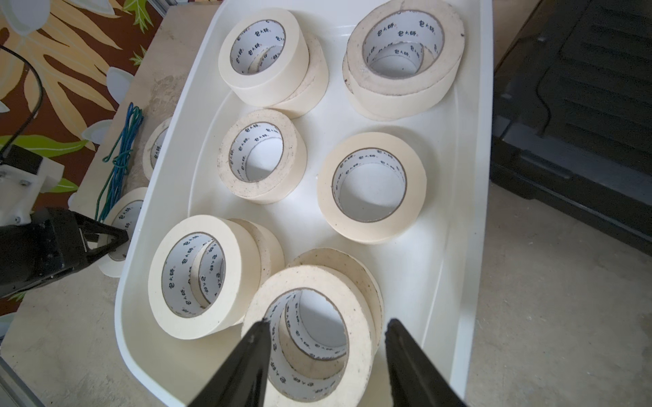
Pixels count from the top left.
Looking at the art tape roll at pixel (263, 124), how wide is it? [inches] approx. 4.5 in
